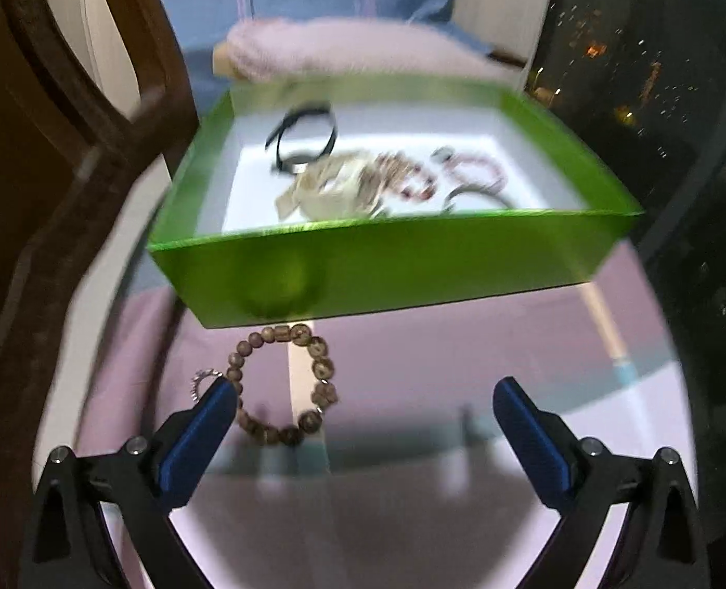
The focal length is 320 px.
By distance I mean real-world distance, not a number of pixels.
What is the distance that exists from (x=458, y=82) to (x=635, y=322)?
270mm

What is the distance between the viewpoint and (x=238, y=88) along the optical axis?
0.749 ft

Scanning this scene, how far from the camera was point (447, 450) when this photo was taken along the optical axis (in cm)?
14.1

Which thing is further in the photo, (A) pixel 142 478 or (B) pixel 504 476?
(B) pixel 504 476

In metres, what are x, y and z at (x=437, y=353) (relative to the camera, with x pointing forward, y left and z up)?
(0.171, -0.041, -0.033)

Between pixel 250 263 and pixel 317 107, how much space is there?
16.5 centimetres

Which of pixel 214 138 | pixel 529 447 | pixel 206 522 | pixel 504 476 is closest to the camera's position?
pixel 529 447

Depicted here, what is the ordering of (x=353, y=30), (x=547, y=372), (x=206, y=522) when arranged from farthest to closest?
(x=353, y=30), (x=547, y=372), (x=206, y=522)

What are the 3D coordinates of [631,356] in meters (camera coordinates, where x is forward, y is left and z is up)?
(0.168, -0.194, -0.046)

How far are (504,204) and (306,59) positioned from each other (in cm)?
25.5

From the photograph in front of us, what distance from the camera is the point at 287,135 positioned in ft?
0.908

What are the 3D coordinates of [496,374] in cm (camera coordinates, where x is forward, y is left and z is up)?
(16.5, -7.5, -4.5)

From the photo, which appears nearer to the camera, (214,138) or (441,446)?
(441,446)

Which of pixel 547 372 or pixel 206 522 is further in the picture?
pixel 547 372

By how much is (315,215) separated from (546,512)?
0.235 metres

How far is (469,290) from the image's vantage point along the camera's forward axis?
18.1 cm

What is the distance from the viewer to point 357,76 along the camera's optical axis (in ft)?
0.791

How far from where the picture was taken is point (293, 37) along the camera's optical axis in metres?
0.310

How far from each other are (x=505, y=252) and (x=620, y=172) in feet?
2.764

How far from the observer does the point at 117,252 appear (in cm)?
15.6

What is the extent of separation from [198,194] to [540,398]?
238 mm

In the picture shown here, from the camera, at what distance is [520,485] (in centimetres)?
12.9

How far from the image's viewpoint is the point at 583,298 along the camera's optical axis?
0.639 feet
